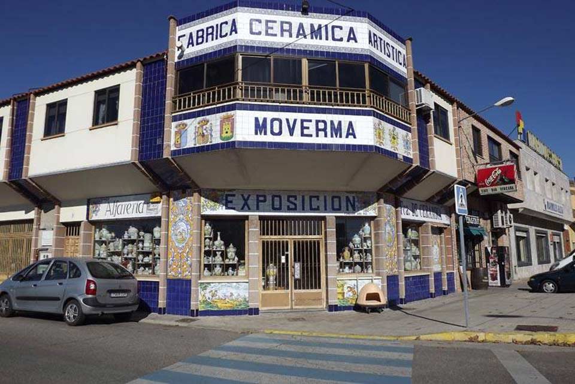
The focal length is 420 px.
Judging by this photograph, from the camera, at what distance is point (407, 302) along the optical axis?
46.2 ft

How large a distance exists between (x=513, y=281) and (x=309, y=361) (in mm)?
18893

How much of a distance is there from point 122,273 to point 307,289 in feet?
17.4

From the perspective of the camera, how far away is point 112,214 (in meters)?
14.0

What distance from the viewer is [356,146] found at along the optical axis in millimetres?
11555

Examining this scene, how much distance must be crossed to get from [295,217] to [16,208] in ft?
37.5

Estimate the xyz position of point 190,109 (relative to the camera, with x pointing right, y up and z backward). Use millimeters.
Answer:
(-2758, 2340, -12117)

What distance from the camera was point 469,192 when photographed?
1823 centimetres

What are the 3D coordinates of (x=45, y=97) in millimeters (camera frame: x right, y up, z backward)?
(-8718, 3414, -15328)

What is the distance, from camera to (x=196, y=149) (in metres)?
11.7

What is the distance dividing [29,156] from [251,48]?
30.2ft

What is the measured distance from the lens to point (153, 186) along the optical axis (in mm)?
13203

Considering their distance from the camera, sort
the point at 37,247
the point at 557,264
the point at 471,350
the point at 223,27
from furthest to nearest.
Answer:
the point at 557,264 → the point at 37,247 → the point at 223,27 → the point at 471,350

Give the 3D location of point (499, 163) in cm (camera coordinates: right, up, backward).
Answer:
(884, 117, -1773)

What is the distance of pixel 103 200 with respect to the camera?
14320mm

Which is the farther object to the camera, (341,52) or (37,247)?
(37,247)

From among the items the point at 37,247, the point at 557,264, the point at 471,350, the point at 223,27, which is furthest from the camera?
the point at 557,264

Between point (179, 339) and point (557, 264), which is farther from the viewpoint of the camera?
point (557, 264)

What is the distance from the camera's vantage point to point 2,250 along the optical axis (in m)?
17.0

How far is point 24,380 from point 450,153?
48.6 ft

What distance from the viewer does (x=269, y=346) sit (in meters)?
8.16

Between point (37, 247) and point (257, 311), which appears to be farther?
point (37, 247)

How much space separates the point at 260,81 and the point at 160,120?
3266 mm
